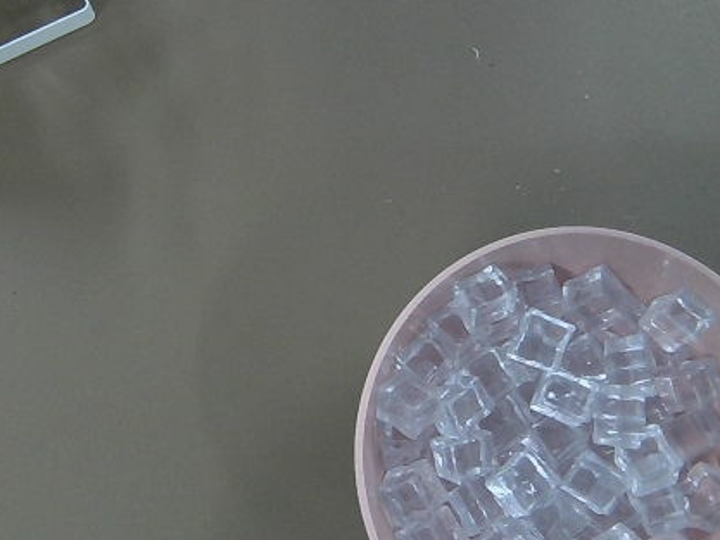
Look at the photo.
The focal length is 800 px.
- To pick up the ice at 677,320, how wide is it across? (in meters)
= 0.027
